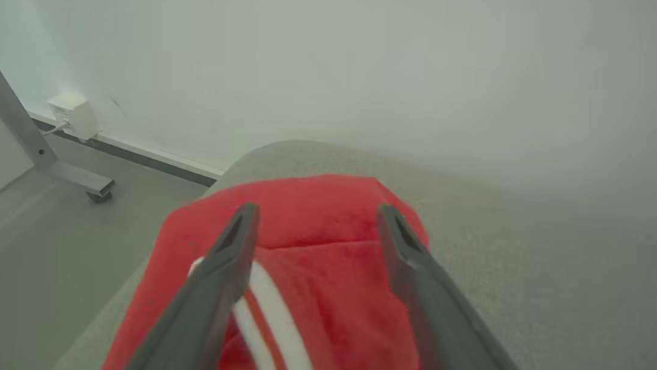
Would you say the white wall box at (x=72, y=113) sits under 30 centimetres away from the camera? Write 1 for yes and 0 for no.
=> 0
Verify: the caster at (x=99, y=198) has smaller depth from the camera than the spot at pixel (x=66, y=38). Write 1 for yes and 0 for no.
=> 0
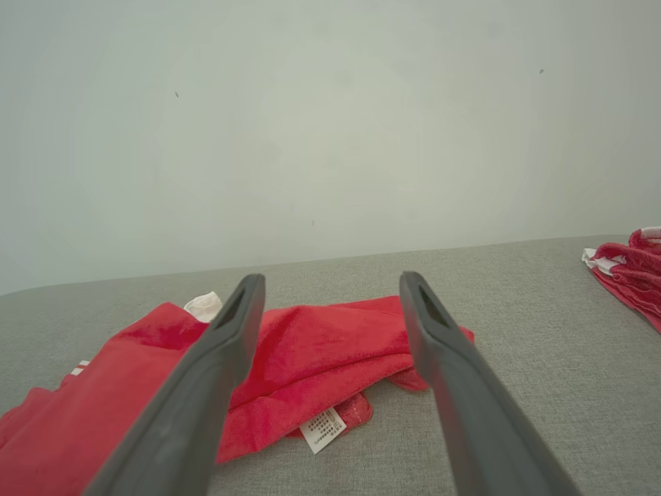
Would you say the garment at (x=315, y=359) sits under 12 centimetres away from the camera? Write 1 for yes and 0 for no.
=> 0
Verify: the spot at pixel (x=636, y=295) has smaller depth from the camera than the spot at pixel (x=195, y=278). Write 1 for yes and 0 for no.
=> 1
